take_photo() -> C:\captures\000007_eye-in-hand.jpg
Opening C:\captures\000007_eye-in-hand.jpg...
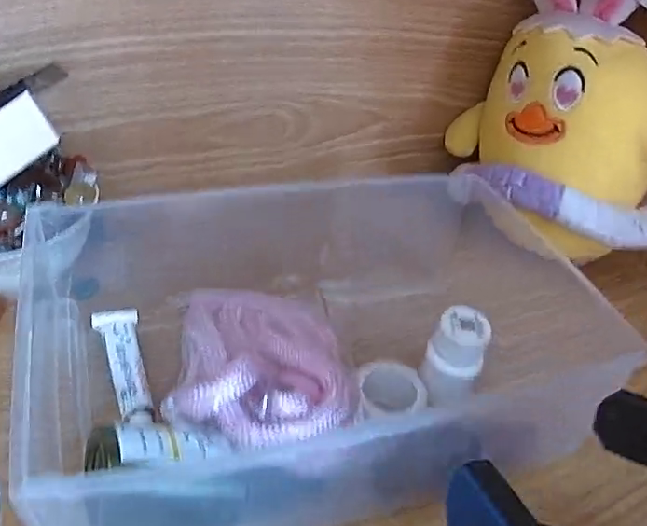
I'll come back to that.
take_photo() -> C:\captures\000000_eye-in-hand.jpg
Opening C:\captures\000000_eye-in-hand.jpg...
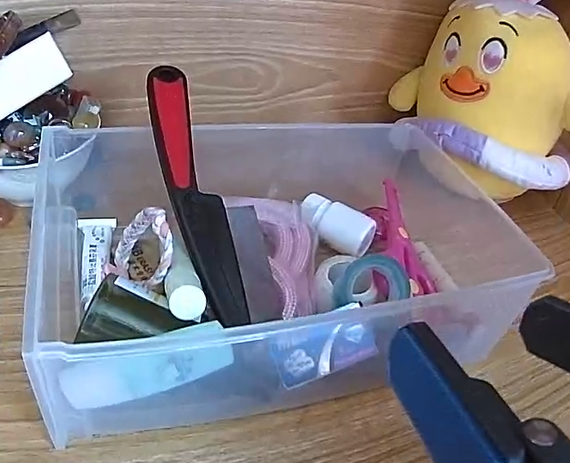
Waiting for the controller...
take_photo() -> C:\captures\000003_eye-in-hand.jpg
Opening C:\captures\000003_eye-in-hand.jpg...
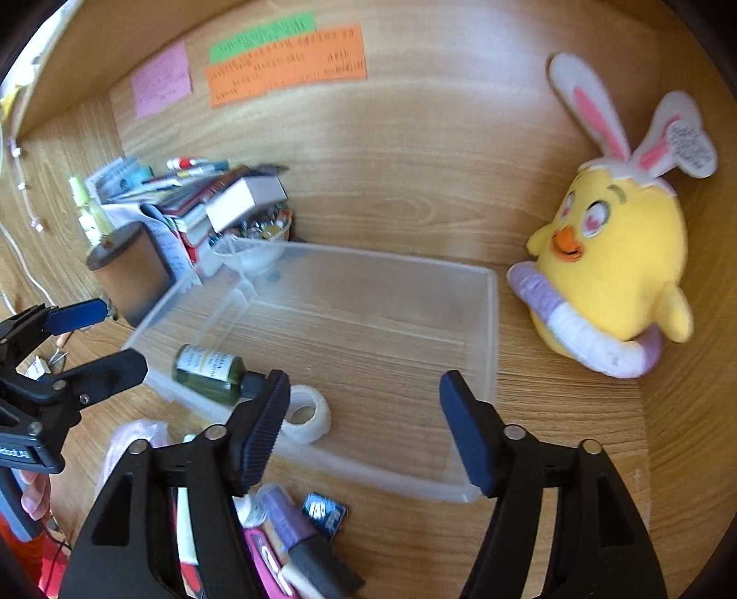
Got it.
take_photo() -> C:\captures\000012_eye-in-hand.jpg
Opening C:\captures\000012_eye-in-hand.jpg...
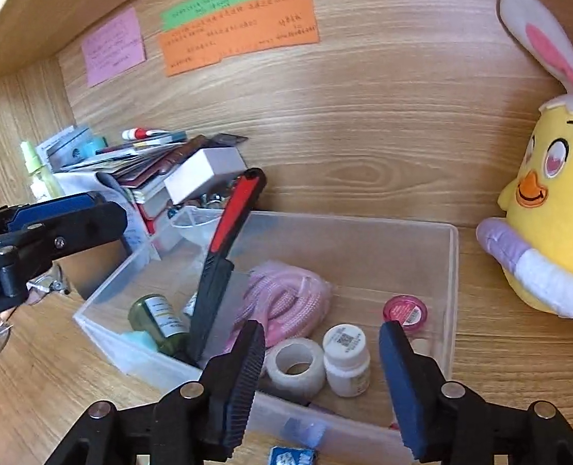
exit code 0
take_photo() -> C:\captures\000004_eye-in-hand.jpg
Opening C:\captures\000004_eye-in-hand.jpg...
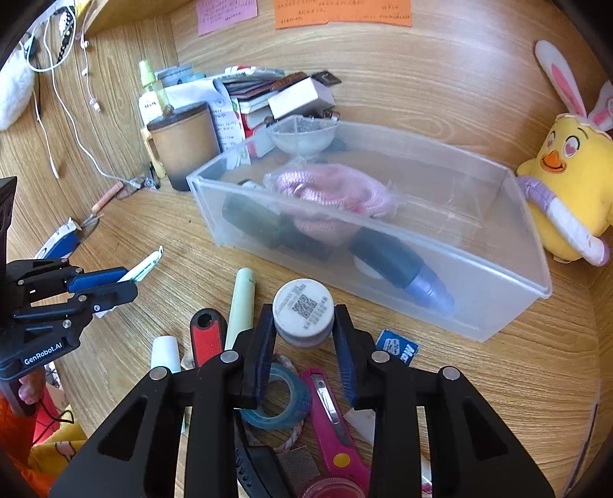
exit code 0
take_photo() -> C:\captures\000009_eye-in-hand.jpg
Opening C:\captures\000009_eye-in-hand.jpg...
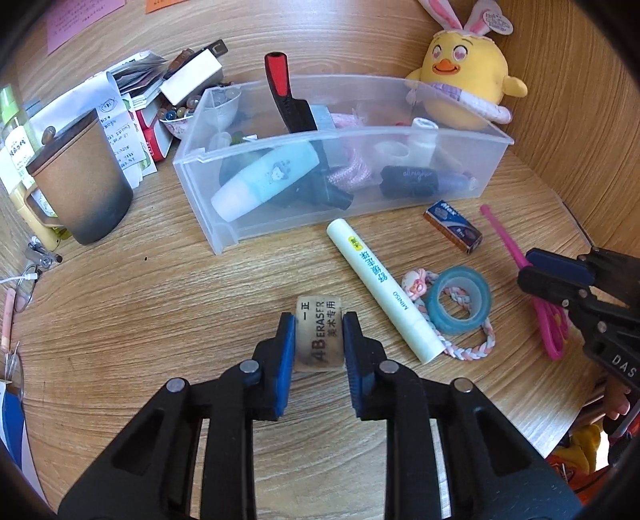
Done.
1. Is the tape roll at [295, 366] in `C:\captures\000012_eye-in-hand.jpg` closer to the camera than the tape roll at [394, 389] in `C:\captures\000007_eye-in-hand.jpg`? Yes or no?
Yes.
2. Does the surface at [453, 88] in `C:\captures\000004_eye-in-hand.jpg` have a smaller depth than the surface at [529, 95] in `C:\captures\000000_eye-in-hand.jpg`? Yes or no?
Yes.
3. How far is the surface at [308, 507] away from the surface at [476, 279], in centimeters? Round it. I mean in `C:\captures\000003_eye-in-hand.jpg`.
21 cm.
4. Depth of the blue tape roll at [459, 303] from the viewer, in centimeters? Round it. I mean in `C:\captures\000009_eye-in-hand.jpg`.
14 cm.
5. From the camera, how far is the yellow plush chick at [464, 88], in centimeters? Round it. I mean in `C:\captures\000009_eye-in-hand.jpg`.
23 cm.
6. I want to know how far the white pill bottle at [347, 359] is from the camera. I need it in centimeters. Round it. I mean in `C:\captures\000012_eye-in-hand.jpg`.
17 cm.
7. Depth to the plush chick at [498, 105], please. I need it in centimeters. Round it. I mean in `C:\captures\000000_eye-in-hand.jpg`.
35 cm.
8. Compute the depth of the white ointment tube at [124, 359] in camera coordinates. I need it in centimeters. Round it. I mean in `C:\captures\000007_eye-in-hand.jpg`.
27 cm.
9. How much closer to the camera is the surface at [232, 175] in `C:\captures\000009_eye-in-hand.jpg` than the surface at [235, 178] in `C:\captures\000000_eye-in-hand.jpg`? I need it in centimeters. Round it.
20 cm.
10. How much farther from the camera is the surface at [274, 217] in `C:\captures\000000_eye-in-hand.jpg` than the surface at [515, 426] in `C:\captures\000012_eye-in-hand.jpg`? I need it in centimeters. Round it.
26 cm.
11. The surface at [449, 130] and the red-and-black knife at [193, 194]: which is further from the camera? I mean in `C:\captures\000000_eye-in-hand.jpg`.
The surface at [449, 130].
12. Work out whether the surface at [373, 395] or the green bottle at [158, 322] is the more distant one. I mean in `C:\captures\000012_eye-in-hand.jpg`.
The green bottle at [158, 322].
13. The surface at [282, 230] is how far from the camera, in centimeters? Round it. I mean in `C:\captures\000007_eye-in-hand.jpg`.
31 cm.
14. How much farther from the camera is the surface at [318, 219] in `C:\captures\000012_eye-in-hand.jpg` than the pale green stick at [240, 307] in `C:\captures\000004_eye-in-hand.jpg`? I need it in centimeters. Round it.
11 cm.
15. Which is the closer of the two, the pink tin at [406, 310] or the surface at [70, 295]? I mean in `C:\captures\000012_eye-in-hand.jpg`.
The pink tin at [406, 310].
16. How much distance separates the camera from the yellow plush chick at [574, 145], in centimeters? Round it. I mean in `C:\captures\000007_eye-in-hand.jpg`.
34 cm.
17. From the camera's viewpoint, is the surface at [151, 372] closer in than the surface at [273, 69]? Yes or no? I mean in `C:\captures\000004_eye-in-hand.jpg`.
Yes.
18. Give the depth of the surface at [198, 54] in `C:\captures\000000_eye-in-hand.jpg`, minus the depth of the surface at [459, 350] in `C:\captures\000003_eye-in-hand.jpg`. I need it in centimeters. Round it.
14 cm.
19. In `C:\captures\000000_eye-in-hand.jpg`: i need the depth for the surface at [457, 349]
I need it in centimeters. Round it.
26 cm.
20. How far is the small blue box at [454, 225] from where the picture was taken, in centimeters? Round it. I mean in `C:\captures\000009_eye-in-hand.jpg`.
17 cm.
